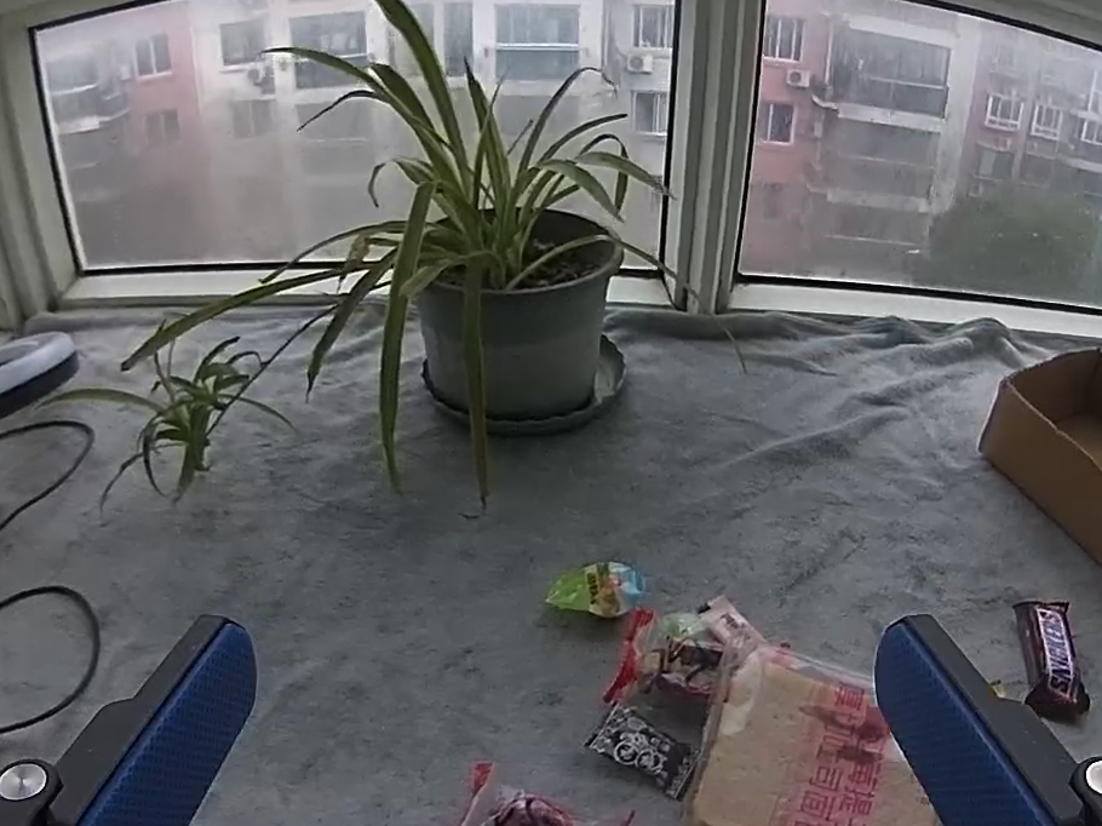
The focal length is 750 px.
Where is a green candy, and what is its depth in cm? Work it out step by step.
Position in the image: (592, 588)
Opposite edges: (547, 591), (642, 591)
Size in the image = 642 - 547 = 95 px
Physical size ~ 5.0 cm
Depth = focal length * physical size / size in the image = 750 * 5.0 / 95 = 39.5 cm
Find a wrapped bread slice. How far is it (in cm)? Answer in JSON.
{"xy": [804, 793], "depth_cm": 25.3}
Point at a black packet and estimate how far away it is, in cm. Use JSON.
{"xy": [641, 745], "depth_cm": 30.5}
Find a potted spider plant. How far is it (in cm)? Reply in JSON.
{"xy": [514, 314], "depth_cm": 44.5}
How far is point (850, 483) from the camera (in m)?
0.468
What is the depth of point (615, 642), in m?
0.366
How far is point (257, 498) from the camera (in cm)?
44.7
